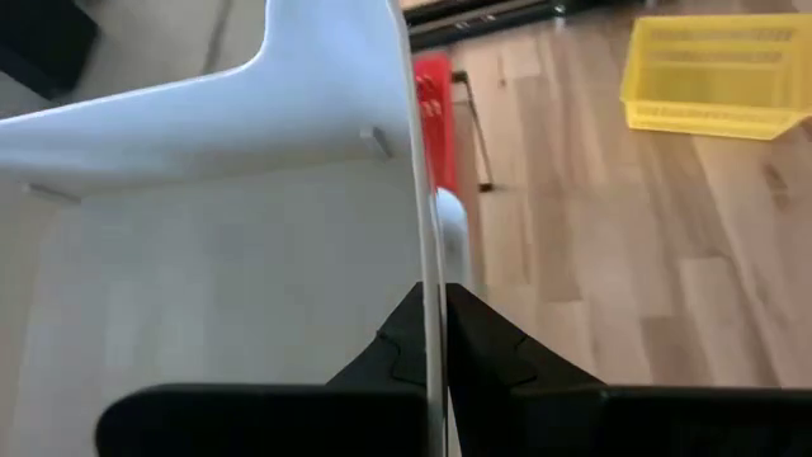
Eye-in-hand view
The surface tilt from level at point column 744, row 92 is 8 degrees.
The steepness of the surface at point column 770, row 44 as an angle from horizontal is 82 degrees.
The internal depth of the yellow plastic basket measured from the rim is 0.054 m.
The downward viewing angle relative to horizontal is 59 degrees.
